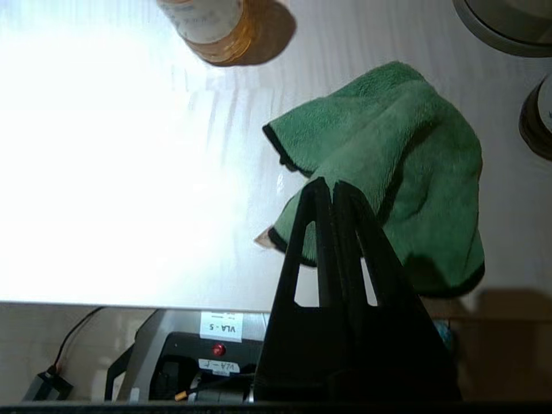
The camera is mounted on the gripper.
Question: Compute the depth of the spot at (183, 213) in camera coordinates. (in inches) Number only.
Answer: 14.0

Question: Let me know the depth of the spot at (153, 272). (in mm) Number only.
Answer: 353

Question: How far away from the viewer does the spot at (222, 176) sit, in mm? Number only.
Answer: 351

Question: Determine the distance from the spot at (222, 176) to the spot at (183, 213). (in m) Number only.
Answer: 0.050

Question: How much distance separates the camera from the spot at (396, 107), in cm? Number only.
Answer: 25.1

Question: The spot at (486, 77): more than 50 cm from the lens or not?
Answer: Nope

